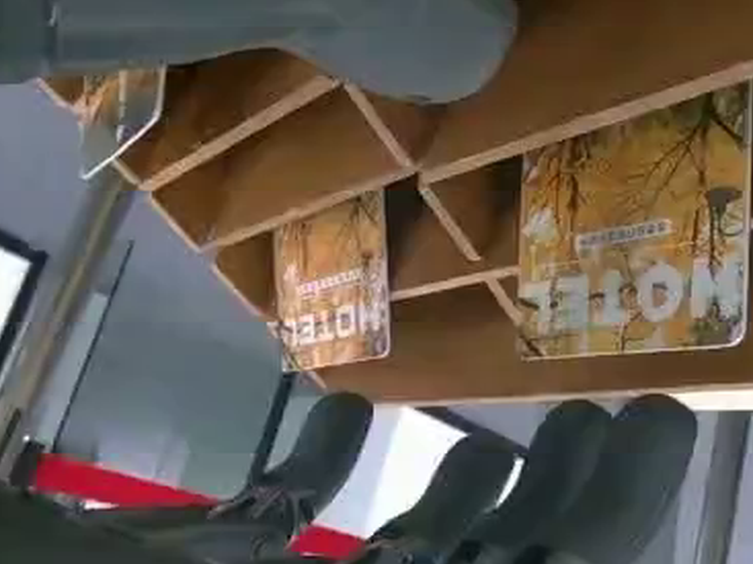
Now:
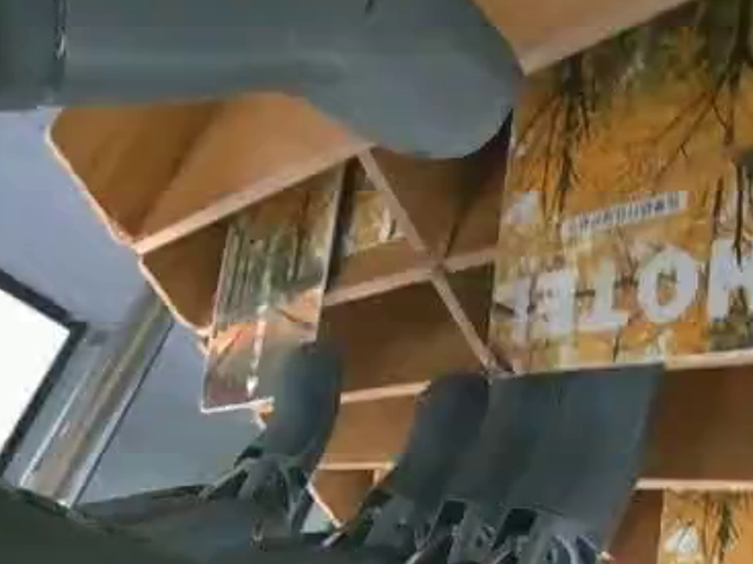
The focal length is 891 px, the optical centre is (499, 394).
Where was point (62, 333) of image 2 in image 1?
[22, 265]
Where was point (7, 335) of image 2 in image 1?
out of view
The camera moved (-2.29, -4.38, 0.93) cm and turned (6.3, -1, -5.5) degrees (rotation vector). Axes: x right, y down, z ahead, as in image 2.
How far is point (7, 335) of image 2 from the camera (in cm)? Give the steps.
Same point in image 1: out of view, so can't triangulate
Estimated depth ≈ 292.4 cm
